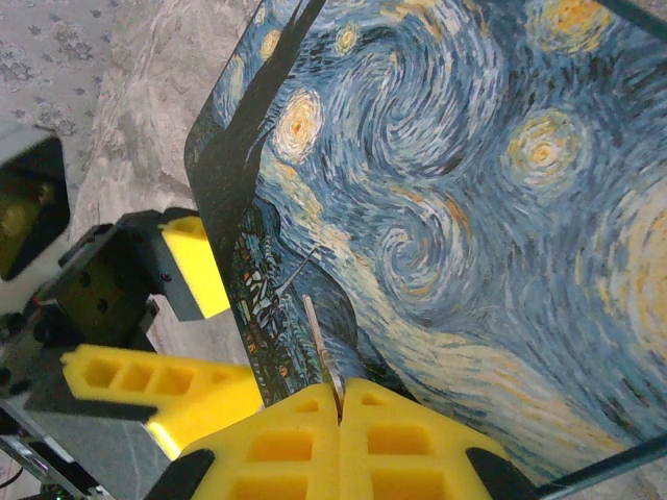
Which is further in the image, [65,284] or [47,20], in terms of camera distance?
[47,20]

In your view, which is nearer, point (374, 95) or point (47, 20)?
point (374, 95)

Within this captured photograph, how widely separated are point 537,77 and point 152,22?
489mm

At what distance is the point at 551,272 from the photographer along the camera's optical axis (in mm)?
73

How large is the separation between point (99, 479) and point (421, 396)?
106 mm

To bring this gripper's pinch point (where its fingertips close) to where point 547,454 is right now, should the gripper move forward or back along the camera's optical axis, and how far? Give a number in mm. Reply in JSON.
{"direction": "back", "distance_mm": 23}

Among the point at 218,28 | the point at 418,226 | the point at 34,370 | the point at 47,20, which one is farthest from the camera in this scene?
the point at 47,20

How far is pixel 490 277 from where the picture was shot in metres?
0.081

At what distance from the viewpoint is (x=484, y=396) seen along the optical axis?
0.079 m

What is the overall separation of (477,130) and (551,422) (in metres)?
0.058

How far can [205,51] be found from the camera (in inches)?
13.60

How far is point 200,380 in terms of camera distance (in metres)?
0.126

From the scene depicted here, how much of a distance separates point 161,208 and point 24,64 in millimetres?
379

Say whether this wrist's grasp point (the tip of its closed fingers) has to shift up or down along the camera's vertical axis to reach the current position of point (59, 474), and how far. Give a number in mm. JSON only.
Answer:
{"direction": "down", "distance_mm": 37}

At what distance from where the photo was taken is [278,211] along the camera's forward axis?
5.23 inches

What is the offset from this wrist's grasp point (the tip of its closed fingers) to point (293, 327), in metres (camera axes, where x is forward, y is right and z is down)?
(0.028, -0.014, -0.012)

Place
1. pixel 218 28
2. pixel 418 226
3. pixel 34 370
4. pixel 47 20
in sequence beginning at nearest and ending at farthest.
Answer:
pixel 418 226
pixel 34 370
pixel 218 28
pixel 47 20

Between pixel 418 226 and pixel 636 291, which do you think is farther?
pixel 418 226

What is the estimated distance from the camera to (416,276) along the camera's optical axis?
9.2 cm

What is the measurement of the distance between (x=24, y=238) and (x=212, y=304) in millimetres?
80

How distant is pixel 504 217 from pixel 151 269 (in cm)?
16.0

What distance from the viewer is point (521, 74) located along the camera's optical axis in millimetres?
81

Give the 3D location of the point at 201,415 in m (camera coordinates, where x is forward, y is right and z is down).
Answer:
(0.120, -0.040, 0.049)

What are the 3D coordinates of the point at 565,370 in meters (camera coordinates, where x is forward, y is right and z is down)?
(0.070, 0.040, 0.021)

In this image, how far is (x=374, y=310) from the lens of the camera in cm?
10.0

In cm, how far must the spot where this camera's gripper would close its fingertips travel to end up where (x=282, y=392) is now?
3.3

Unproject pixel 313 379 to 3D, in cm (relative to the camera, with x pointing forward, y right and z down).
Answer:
(11.3, -0.6, 3.6)
